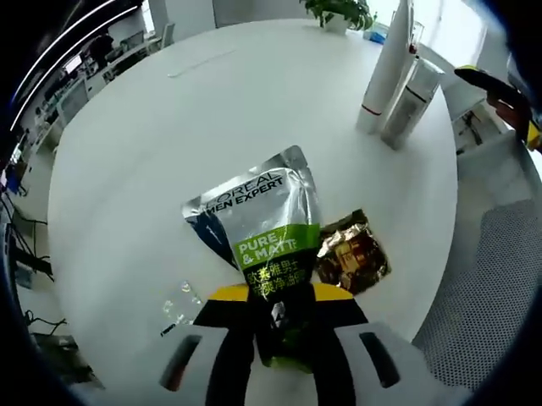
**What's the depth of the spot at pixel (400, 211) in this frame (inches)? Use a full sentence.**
Relative to the camera, the spot at pixel (400, 211) sits at a depth of 6.0 inches.

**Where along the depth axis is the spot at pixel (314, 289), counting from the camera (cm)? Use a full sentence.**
In camera coordinates, the spot at pixel (314, 289) has a depth of 9.2 centimeters.

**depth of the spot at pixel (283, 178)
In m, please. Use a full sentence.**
The spot at pixel (283, 178) has a depth from the camera of 0.128 meters.

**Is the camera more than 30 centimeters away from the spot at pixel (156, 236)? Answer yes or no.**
No

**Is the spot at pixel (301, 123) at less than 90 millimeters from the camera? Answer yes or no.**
No

